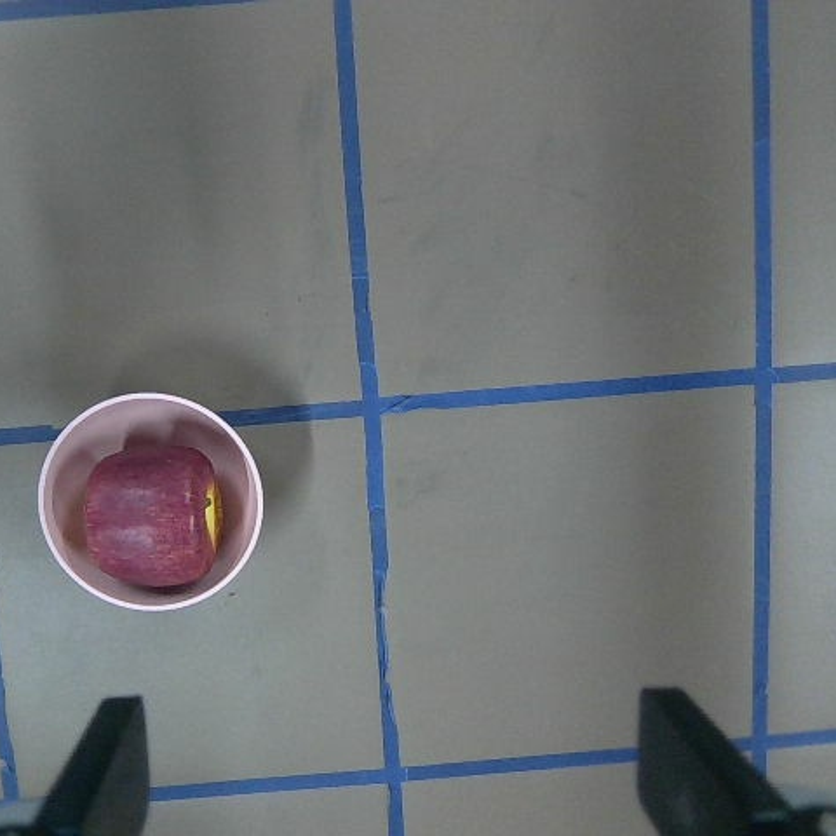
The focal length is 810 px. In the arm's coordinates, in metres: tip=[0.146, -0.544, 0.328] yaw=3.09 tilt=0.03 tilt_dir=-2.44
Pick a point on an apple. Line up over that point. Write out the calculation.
Apple: at (152, 500)
Going straight down, the gripper lands at: (338, 473)
Gap right in the picture ≈ -0.099 m
Gap up in the picture ≈ -0.002 m
Picture right, in the arm's axes = (cos(yaw), sin(yaw)) = (cos(3.09), sin(3.09)) = (-0.999, 0.052)
Picture up, in the arm's axes = (-sin(yaw), cos(yaw)) = (-0.052, -0.999)
Move = gap right × picture right + gap up × picture up = -0.099 × (-0.999, 0.052) + (-0.002) × (-0.052, -0.999) = (0.099, -0.003) m
Goal = tip + move = (0.146, -0.544) + (0.099, -0.003) = (0.245, -0.547) m
Length of the move = √(0.099² + (-0.003)²) = 0.099 m
Already lined up (within 0.02 m)? 0.099 ≥ 0.02, so no
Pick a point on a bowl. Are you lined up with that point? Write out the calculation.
Bowl: at (147, 417)
Going straight down, the gripper lands at: (338, 473)
Gap right in the picture ≈ -0.109 m
Gap up in the picture ≈ 0.037 m
Picture right, in the arm's axes = (cos(yaw), sin(yaw)) = (cos(3.09), sin(3.09)) = (-0.999, 0.052)
Picture up, in the arm's axes = (-sin(yaw), cos(yaw)) = (-0.052, -0.999)
Move = gap right × picture right + gap up × picture up = -0.109 × (-0.999, 0.052) + 0.037 × (-0.052, -0.999) = (0.107, -0.043) m
Goal = tip + move = (0.146, -0.544) + (0.107, -0.043) = (0.253, -0.587) m
Length of the move = √(0.107² + (-0.043)²) = 0.115 m
Lined up (within 0.02 m)? 0.115 ≥ 0.02, so no
